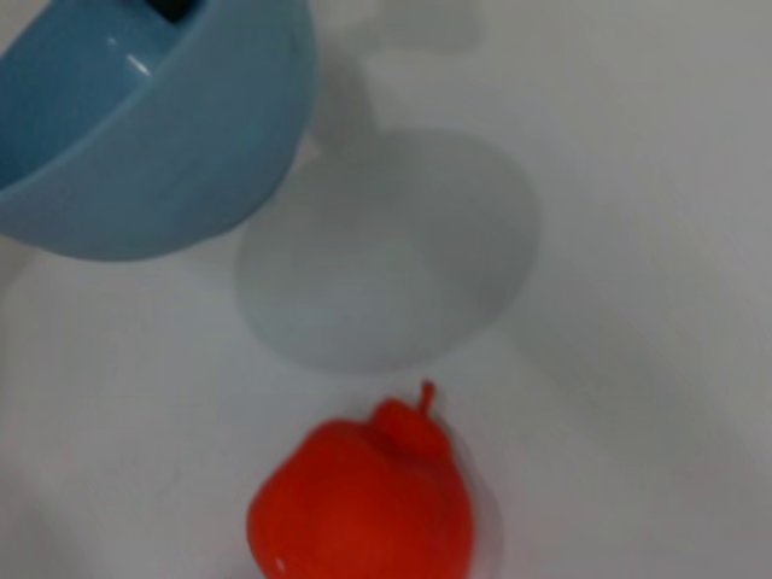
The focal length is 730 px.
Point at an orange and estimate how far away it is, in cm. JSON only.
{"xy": [363, 507], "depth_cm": 24.2}
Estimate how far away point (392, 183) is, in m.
0.382
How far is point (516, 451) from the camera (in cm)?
29.2
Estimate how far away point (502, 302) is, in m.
0.330
